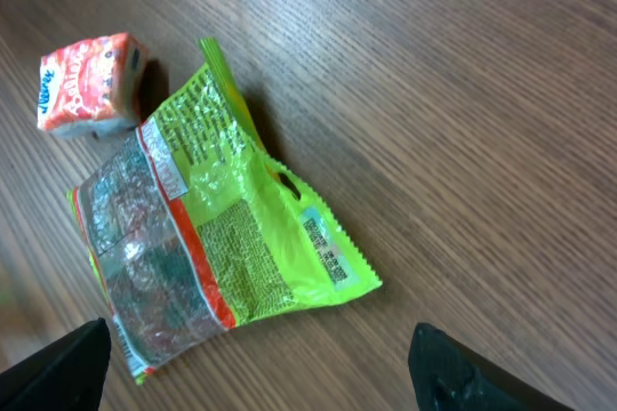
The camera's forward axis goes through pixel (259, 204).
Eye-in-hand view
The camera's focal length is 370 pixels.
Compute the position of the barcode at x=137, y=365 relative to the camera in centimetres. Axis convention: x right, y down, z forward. (-7.4, 9.8, 22.3)
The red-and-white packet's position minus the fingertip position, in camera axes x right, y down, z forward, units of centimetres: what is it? (-9.6, -11.1, 11.7)
